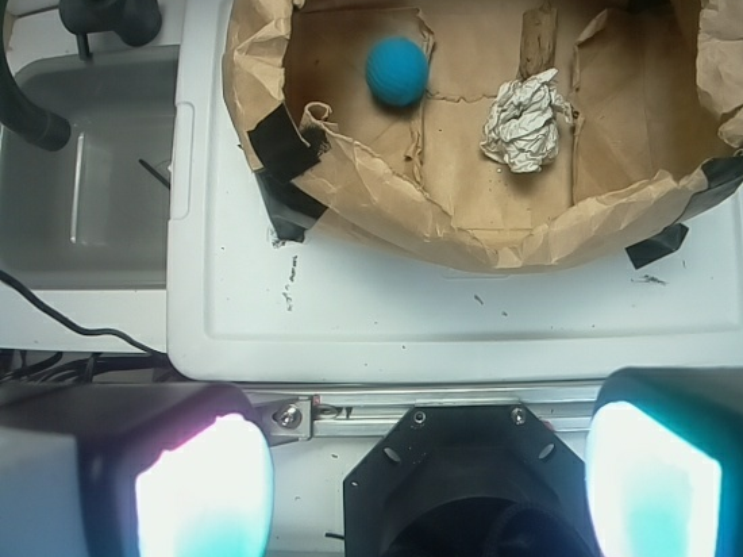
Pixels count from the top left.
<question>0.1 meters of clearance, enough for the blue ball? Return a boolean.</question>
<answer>True</answer>
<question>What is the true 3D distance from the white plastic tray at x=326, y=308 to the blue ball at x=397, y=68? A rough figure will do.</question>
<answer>~0.16 meters</answer>
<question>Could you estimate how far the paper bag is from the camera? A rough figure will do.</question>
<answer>~0.29 meters</answer>
